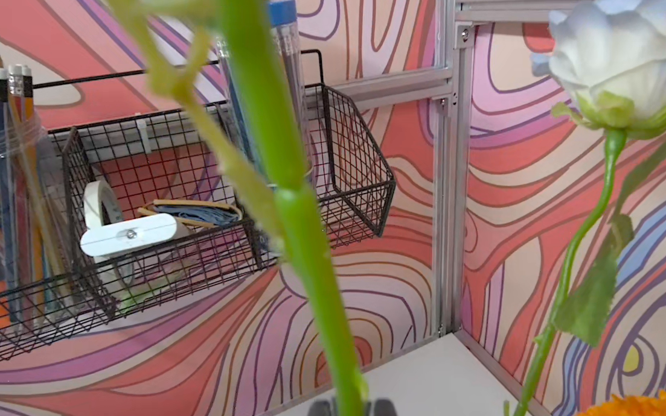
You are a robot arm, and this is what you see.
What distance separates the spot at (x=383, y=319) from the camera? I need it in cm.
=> 65.3 centimeters
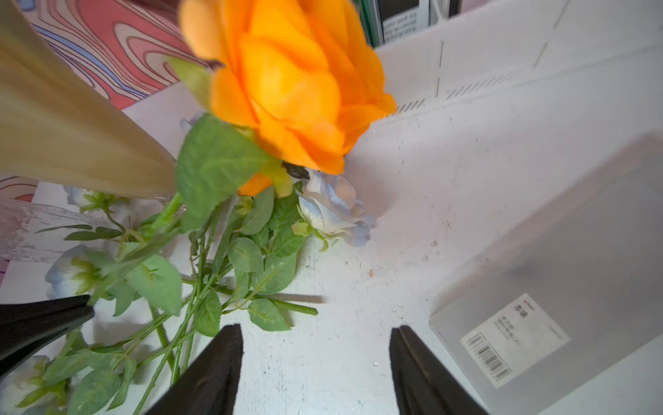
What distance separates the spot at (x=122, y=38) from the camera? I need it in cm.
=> 43.3 centimeters
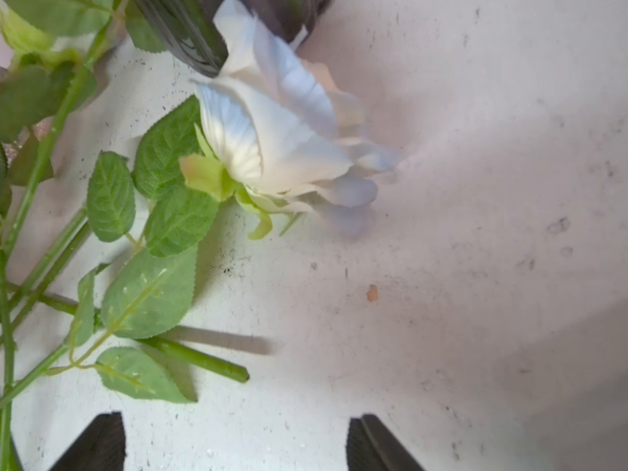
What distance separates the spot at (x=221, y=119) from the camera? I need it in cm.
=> 11.6 centimeters
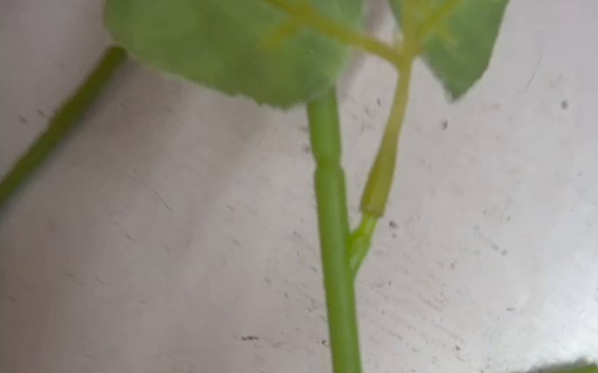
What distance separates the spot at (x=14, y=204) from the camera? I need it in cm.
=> 18.6 centimeters
